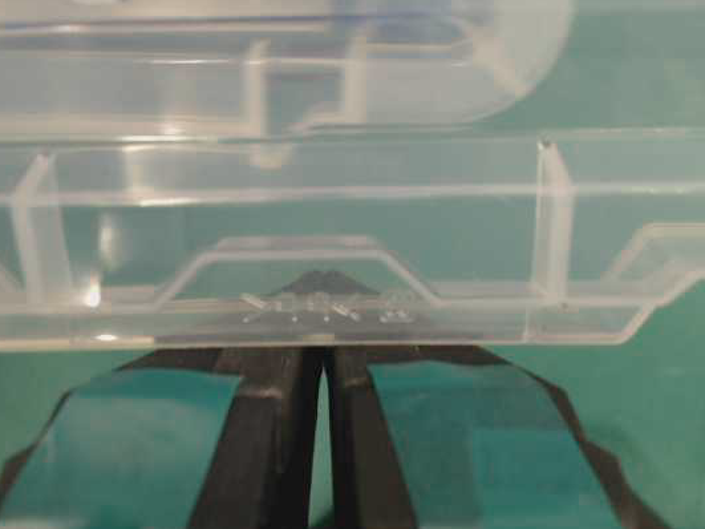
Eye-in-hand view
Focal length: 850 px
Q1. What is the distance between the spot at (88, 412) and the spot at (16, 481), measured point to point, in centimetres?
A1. Roughly 1.2cm in a straight line.

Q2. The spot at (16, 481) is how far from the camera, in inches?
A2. Roughly 2.8in.

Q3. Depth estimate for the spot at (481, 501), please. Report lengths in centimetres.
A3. The camera is 7.1cm from the spot at (481, 501).

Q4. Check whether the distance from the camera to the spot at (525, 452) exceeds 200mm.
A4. No

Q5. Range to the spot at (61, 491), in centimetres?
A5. The depth is 7.0cm.

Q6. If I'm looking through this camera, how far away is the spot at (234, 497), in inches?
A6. 2.8in, roughly.

